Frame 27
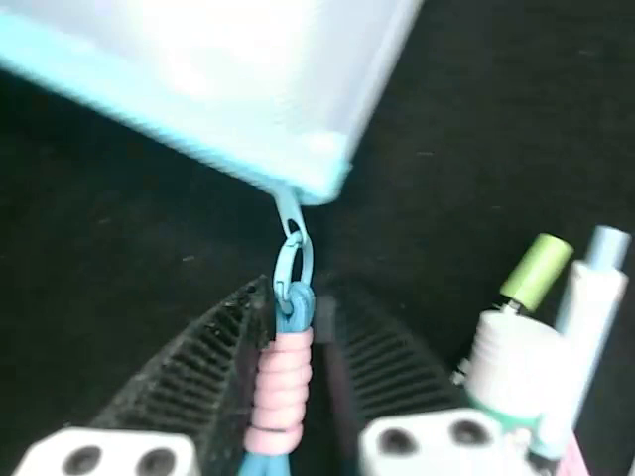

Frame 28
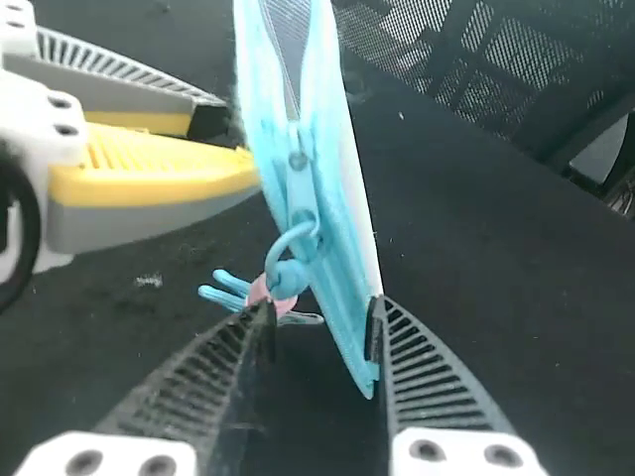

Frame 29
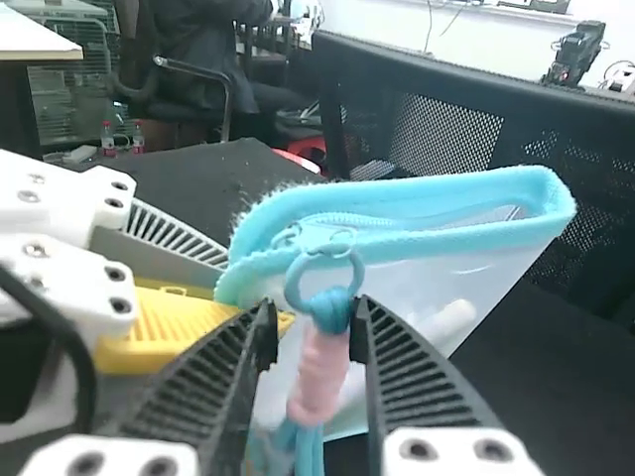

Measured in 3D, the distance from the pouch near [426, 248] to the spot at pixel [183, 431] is 4.0 in.
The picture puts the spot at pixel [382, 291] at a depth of 6.4 in.
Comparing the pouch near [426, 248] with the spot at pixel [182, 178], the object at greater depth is the spot at pixel [182, 178].
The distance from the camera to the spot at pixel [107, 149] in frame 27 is 5.1 in.
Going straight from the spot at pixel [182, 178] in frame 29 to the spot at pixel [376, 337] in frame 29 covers 20.7 in.
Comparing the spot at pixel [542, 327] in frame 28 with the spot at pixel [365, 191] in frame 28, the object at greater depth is the spot at pixel [365, 191] in frame 28.
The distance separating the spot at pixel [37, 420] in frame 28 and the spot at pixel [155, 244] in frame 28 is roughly 4.8 in.
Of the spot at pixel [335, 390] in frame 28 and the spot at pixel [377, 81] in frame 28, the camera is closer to the spot at pixel [335, 390] in frame 28.
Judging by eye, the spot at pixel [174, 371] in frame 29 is 3.7 in from the camera.
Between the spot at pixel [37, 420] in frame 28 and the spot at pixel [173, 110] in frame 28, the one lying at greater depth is the spot at pixel [37, 420] in frame 28.
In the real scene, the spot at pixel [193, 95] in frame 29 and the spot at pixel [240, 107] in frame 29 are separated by 6.5 in, point to point.
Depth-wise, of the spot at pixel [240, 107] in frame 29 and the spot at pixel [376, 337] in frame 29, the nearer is the spot at pixel [376, 337] in frame 29.
